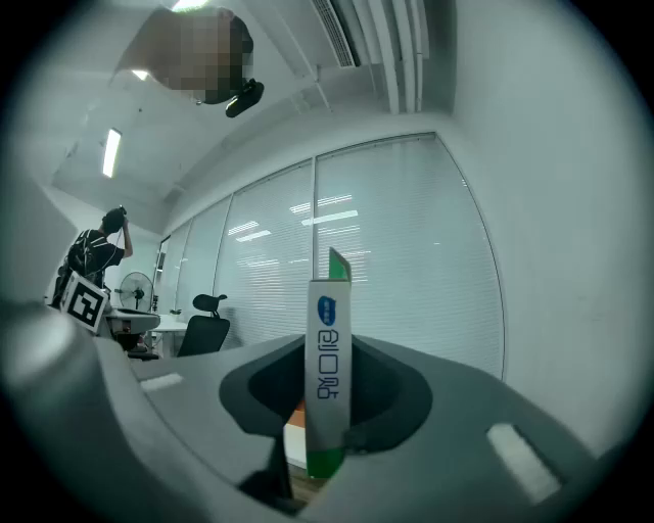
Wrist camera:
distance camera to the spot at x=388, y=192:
0.89 metres
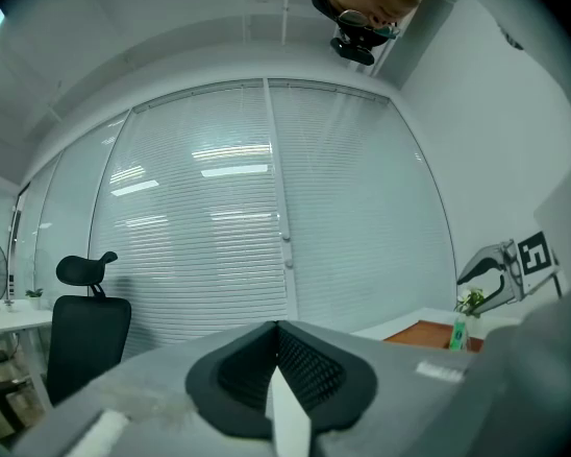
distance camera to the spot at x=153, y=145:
0.66 metres
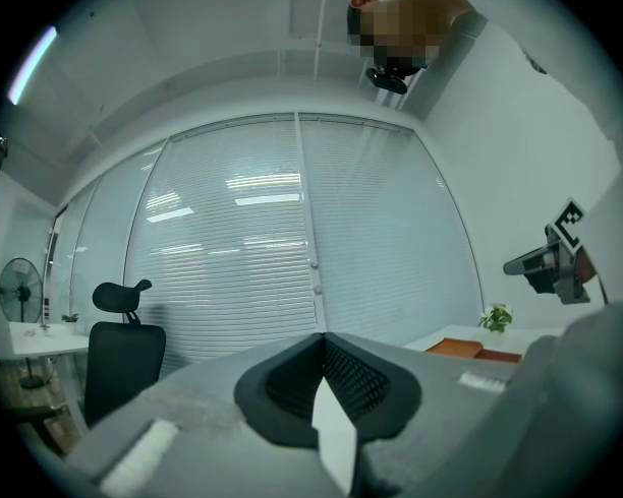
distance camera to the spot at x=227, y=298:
0.58 metres
